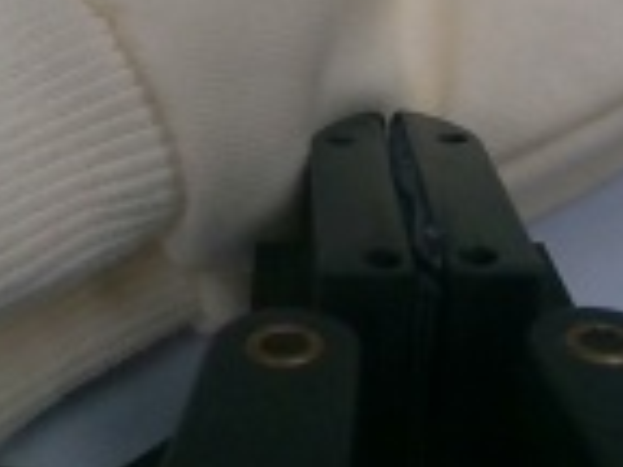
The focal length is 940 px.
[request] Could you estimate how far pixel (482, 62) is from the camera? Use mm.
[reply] 92 millimetres
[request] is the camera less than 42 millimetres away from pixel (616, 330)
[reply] No
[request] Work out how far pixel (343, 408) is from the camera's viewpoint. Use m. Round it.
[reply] 0.06 metres
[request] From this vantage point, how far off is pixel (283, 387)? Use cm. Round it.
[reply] 7 centimetres
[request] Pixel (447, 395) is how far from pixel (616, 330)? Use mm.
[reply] 15 millimetres
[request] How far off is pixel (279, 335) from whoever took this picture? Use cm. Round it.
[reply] 7 centimetres
